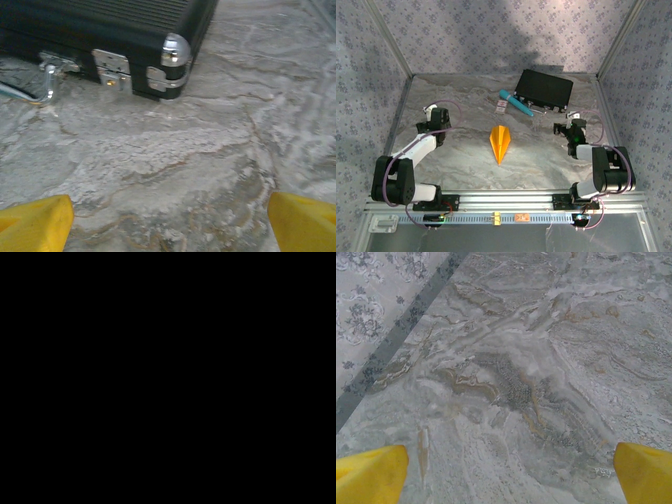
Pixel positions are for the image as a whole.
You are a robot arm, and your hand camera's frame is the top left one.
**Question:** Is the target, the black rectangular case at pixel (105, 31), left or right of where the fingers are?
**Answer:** Left

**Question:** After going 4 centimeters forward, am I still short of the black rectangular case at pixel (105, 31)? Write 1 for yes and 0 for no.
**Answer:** 1

